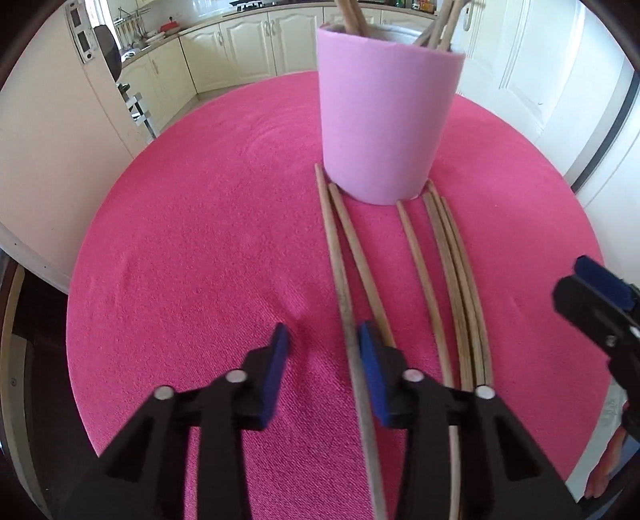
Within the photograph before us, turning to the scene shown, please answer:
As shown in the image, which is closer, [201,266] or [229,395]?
[229,395]

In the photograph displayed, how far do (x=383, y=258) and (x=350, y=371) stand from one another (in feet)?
0.226

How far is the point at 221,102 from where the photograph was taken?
0.256 m

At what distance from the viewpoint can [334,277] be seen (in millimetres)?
139

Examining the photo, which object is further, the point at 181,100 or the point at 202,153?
the point at 181,100

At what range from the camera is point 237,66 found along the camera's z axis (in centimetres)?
147.8

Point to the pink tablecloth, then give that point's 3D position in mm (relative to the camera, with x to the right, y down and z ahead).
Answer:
(208,223), at (-82, -32, 164)

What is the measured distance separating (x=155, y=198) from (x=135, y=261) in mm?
66

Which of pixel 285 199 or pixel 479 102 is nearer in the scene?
pixel 285 199

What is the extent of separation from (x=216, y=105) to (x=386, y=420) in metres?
0.364

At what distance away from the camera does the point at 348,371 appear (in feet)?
0.388

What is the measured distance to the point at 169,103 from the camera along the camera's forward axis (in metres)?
1.388

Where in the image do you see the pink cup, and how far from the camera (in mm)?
(386,120), 105 mm

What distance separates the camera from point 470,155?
18.9cm

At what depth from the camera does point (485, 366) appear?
0.108 metres

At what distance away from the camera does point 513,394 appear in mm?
101

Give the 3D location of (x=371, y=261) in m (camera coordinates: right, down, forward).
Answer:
(0.030, -0.004, 0.146)

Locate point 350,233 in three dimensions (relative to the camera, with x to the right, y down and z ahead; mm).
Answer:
(18, -21, 150)

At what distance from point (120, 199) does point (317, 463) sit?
28.5 centimetres
